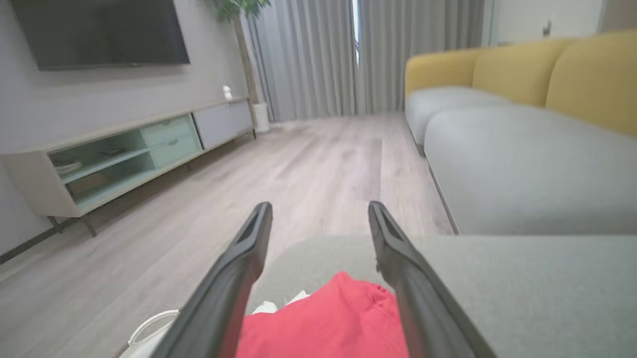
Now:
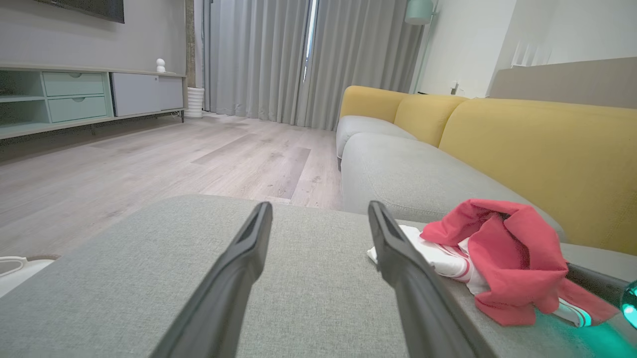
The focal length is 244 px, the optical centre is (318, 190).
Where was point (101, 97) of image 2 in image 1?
[189, 136]
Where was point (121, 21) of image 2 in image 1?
[187, 62]
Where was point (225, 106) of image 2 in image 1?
[287, 113]
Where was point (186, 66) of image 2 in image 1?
[247, 86]
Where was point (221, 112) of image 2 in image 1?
[284, 119]
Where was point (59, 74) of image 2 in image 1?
[155, 126]
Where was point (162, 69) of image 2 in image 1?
[229, 96]
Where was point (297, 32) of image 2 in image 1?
[342, 17]
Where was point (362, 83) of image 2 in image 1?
[423, 50]
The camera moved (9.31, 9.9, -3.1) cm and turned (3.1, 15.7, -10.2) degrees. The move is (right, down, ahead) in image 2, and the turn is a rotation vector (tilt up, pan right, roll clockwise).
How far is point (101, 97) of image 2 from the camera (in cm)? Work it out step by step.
In image 1: (189, 136)
Lens distortion: too large to triangulate
Depth by eye ≈ 160.7 cm
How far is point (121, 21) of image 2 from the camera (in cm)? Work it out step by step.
In image 1: (187, 62)
Lens distortion: too large to triangulate
Depth by eye ≈ 190.0 cm
